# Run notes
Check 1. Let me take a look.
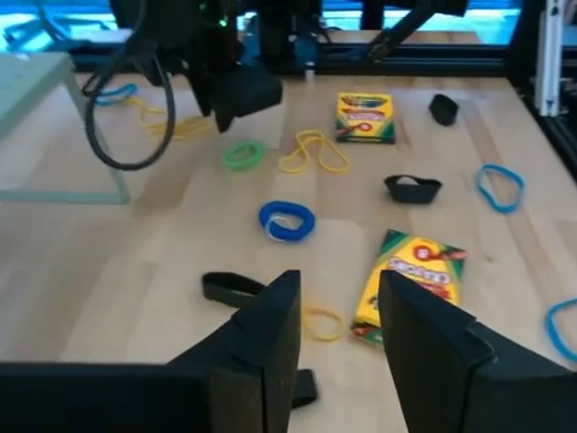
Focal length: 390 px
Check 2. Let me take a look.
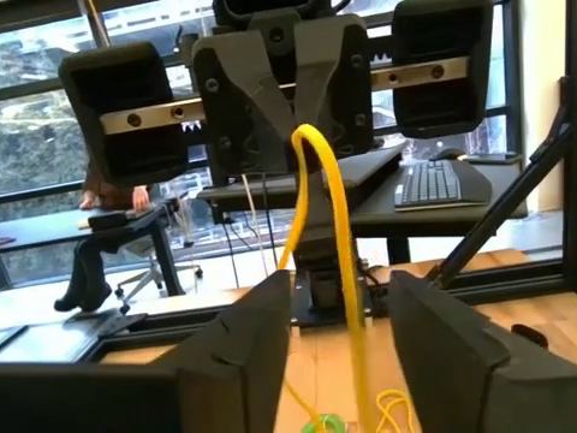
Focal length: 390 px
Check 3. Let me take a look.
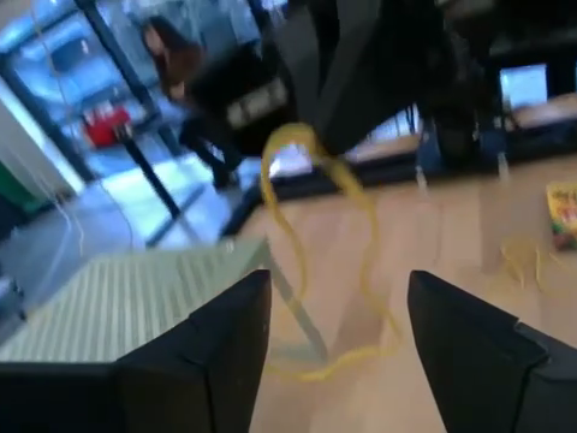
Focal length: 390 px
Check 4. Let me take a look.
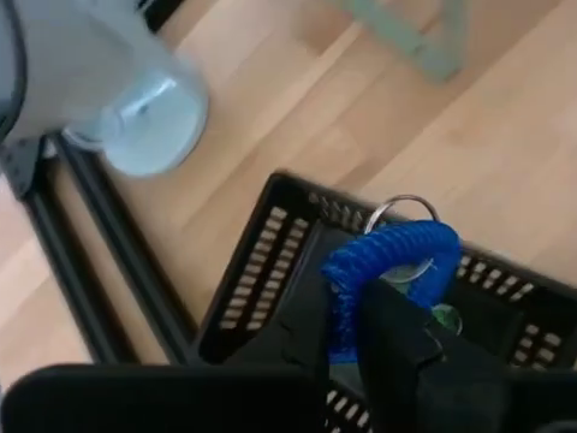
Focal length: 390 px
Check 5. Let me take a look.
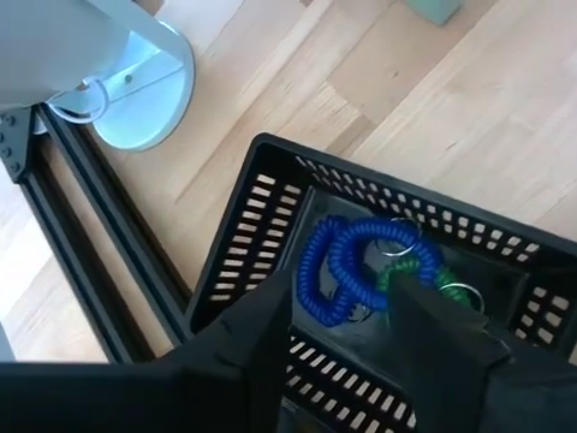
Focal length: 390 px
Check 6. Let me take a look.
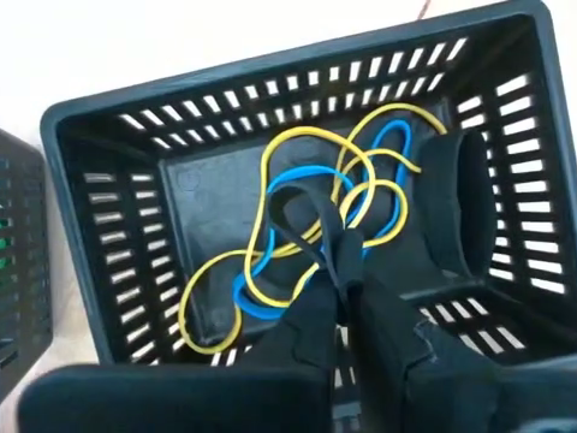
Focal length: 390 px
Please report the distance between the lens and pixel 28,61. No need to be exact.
17 cm
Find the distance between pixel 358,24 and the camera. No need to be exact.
17 cm
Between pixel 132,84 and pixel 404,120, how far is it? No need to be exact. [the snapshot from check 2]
13 cm
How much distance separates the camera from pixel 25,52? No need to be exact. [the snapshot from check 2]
305 cm
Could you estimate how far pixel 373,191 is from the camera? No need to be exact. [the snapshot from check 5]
18 cm
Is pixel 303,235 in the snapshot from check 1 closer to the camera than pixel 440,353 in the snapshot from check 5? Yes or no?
no
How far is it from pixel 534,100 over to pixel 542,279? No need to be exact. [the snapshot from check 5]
9 cm
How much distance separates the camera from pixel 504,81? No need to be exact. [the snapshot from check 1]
57 cm
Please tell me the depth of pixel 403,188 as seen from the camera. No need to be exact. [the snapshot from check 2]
94 cm
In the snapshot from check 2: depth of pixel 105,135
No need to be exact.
18 cm
